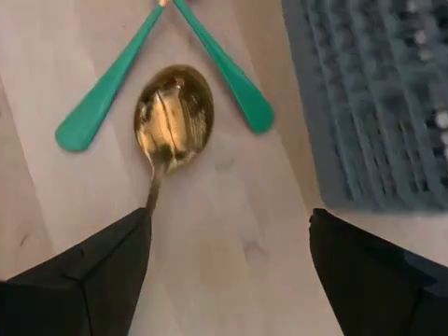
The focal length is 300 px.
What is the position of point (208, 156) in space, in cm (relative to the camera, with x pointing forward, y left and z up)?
(16.5, 0.9, 0.6)

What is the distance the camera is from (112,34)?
0.16 m

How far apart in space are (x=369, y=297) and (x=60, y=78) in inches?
6.35

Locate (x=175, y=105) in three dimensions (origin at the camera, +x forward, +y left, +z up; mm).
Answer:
(153, 25, 32)

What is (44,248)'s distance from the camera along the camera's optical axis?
0.13 metres

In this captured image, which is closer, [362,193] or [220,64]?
[362,193]

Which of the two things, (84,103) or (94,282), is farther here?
(84,103)

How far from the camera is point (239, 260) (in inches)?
6.27

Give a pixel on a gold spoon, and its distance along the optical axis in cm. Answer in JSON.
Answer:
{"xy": [171, 114], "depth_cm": 15.2}

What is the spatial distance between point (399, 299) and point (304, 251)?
0.346 feet

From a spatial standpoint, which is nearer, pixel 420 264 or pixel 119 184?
pixel 420 264

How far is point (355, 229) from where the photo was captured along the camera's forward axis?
0.296 ft

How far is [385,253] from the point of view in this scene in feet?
0.24

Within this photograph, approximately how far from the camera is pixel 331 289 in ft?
0.30

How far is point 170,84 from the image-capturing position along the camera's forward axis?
15.6 centimetres

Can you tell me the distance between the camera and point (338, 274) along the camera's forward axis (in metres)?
0.09

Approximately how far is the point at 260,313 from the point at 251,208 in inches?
2.13

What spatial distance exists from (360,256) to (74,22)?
0.17 m
